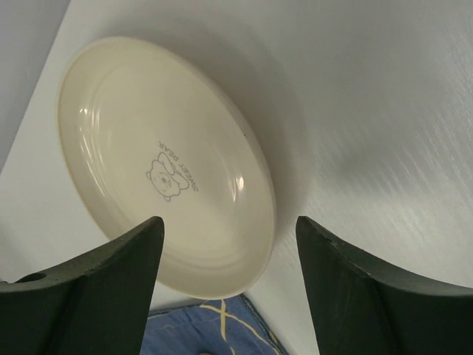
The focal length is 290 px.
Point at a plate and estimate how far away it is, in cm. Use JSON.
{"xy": [157, 143], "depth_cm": 21.9}
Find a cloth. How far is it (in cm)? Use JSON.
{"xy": [224, 327], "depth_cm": 26.9}
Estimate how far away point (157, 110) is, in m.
0.205
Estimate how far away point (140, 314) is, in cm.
10.9
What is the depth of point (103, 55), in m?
0.193
